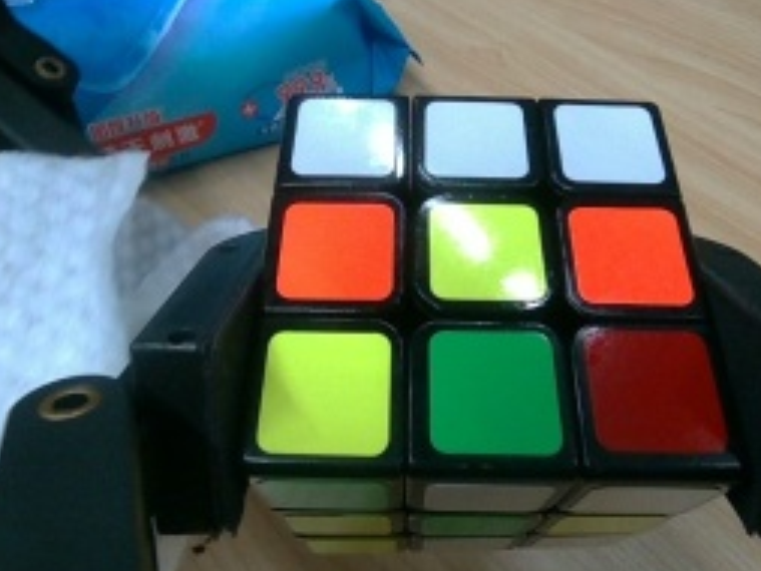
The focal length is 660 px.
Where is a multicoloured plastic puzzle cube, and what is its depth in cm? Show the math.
Position in the image: (482, 299)
Opposite edges: (263, 324), (708, 324)
Span in pixels = 708 − 263 = 445 px
True span ≈ 4.9 cm
Distance = focal length × true span / span in pixels = 660 × 4.9 / 445 = 7.3 cm
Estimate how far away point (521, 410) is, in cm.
6.6
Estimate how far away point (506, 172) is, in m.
0.083
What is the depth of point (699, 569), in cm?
16.8
